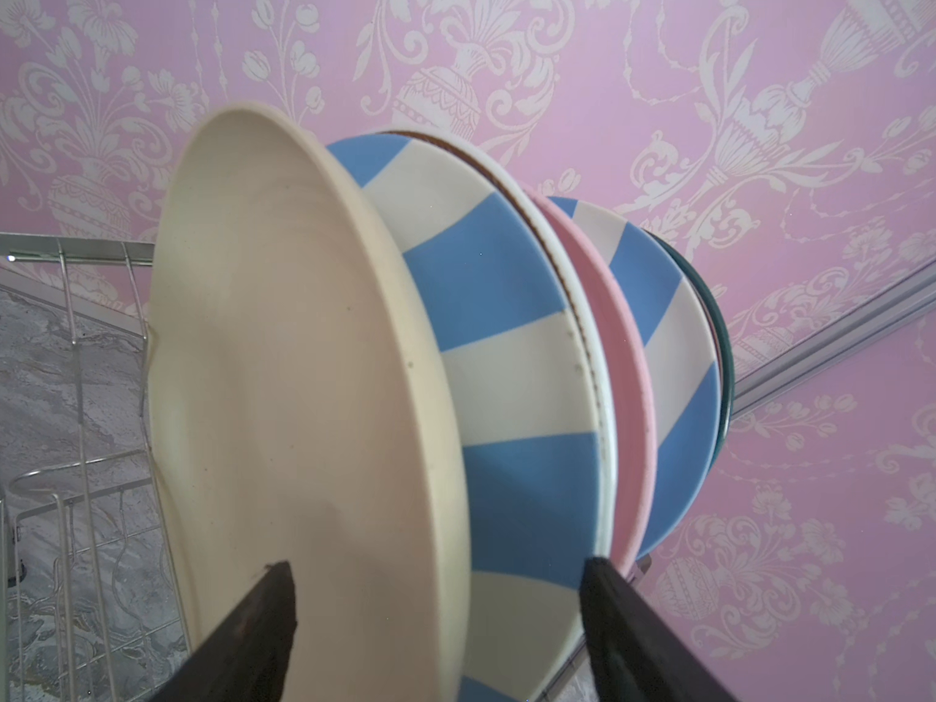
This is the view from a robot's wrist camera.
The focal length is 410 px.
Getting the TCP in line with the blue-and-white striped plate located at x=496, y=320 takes 0.6 in right and 1.8 in up.
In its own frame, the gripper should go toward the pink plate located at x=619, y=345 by 2.2 in right and 1.2 in up.
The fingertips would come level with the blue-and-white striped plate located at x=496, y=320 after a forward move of 1.4 in.
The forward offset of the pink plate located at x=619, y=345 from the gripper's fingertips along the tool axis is 2.1 in.
